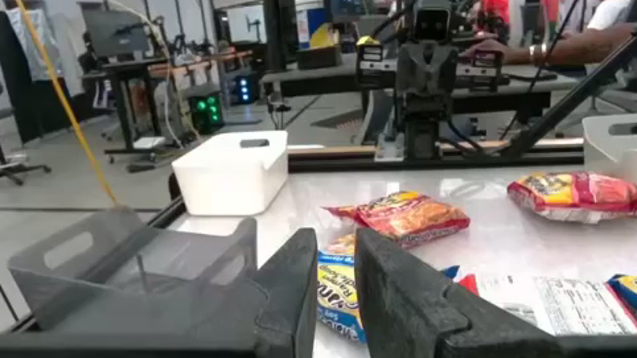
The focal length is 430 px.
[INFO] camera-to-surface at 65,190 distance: 3.5 m.
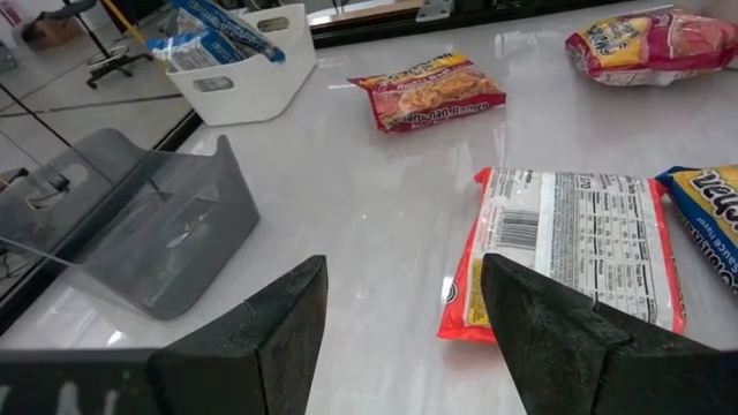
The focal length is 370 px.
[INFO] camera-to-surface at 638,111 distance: 0.3 m.
